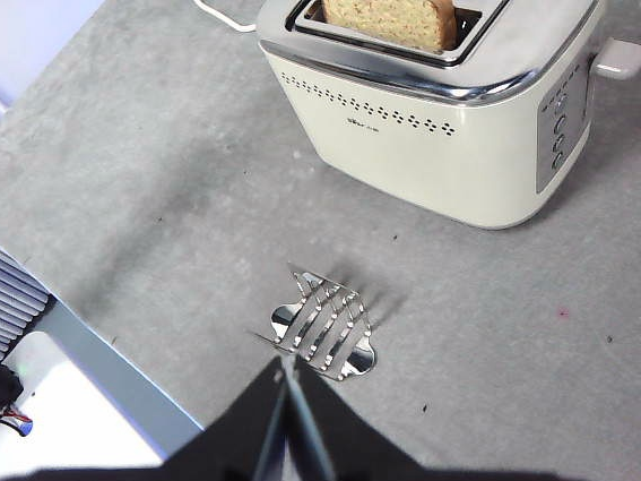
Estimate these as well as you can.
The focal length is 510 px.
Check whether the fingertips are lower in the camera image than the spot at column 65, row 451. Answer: no
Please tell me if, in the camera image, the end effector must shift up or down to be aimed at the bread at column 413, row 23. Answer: up
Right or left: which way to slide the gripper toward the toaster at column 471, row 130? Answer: right
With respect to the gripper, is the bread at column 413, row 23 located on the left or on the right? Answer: right
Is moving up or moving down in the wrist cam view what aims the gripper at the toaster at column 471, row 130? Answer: up
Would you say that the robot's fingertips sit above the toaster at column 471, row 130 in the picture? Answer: no
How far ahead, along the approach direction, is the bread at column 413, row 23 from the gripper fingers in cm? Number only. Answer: 29
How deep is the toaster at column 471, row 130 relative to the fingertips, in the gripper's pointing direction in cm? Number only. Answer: 24
